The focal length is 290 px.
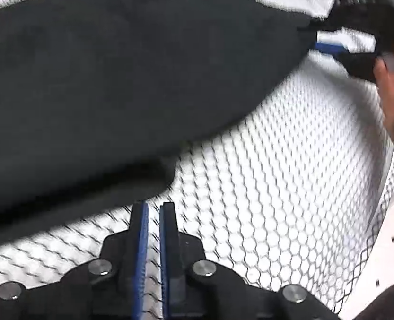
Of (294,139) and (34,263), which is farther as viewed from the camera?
(294,139)

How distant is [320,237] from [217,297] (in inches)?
6.87

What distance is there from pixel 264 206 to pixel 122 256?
0.476 ft

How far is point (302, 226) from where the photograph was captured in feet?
0.705

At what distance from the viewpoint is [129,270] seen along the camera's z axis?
8.2 cm

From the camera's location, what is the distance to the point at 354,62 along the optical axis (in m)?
0.323

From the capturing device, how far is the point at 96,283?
73 mm

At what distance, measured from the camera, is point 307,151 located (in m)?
0.261

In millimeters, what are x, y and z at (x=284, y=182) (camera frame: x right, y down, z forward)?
(72, 19, 232)

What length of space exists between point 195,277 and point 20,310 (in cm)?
4.9

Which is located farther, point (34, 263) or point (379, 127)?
point (379, 127)

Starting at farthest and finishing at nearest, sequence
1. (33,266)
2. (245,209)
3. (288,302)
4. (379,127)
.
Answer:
(379,127)
(245,209)
(33,266)
(288,302)

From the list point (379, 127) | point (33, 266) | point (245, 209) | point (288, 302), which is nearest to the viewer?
point (288, 302)

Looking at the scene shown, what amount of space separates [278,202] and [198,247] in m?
0.137

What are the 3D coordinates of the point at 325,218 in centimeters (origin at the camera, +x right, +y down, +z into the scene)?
(11.0, 5.0, 22.7)

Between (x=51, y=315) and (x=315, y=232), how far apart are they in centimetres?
20.7

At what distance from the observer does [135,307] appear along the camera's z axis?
0.069 metres

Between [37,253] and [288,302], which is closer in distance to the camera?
[288,302]

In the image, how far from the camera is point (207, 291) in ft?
0.250

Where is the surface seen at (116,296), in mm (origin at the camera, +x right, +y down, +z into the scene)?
(-21, 38, 72)

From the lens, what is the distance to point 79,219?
0.531 feet

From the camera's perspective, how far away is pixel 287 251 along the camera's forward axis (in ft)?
0.654
